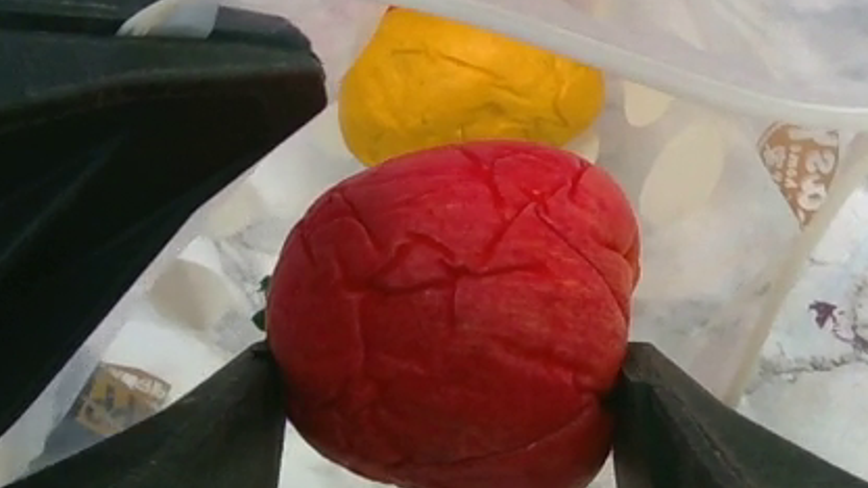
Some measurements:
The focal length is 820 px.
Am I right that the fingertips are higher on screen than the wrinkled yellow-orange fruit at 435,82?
No.
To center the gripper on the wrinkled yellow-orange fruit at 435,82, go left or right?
Left.
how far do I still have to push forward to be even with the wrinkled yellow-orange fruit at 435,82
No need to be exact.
About 4 inches.
